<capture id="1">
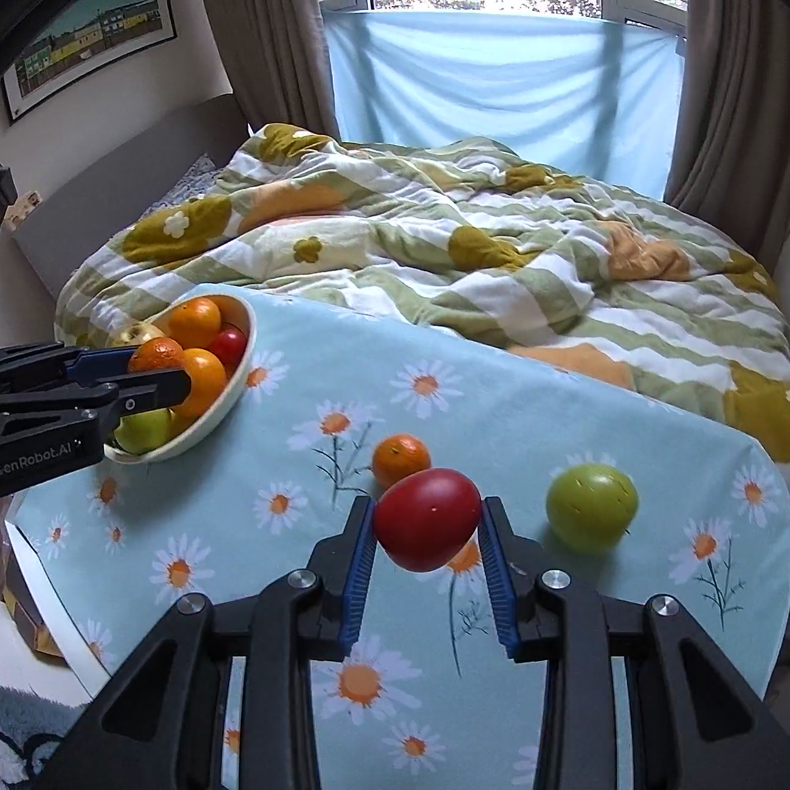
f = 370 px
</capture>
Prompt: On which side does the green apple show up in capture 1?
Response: right

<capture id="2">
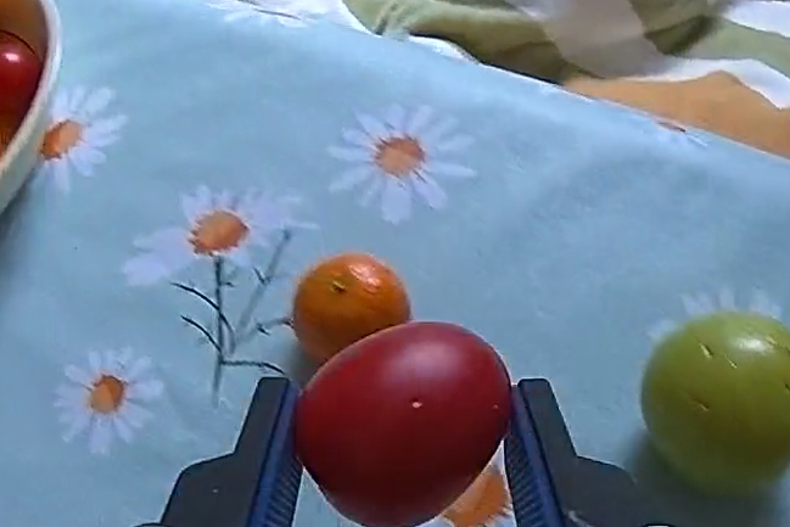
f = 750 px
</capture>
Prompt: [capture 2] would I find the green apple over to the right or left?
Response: right

